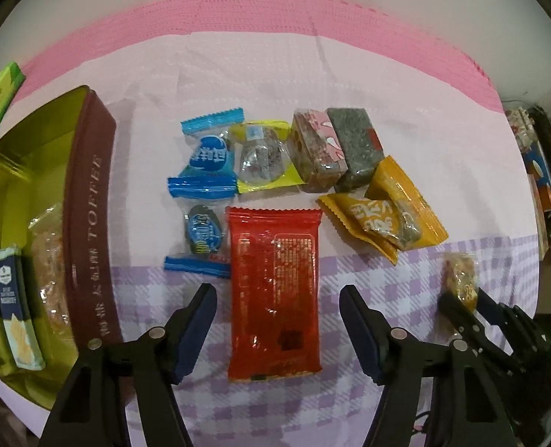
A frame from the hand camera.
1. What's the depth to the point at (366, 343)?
0.075m
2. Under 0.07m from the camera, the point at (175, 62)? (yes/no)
no
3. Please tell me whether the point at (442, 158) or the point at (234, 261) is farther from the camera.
the point at (442, 158)
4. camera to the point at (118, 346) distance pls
0.063m
